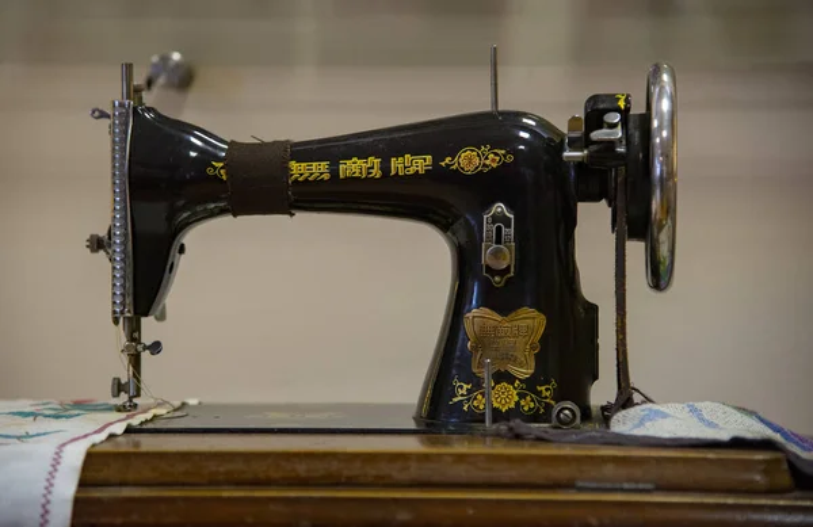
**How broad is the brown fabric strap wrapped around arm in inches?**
~1.5 in

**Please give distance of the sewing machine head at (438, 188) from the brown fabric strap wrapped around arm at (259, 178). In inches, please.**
~4.4 in

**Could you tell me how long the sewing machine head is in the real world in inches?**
~13.4 in

